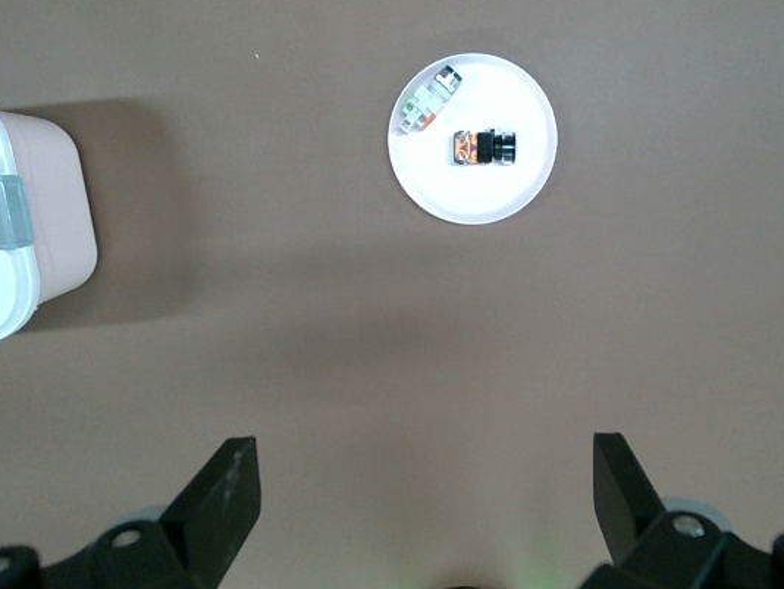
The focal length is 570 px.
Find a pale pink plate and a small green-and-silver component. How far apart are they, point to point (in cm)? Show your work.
Pale pink plate: at (474, 196), depth: about 64.3 cm
Small green-and-silver component: at (430, 102), depth: about 59.8 cm
Gap across the image: about 10.7 cm
Depth gap = 64.3 - 59.8 = 4.5 cm
Distance = sqrt(gap across the image^2 + depth gap^2) = sqrt(10.7^2 + 4.5^2) = 11.6 cm
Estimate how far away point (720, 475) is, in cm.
68.9
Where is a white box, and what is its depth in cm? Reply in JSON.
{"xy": [35, 222], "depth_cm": 54.1}
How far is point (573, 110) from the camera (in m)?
0.63
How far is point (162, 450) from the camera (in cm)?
69.7
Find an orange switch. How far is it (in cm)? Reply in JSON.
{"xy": [483, 149], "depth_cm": 61.7}
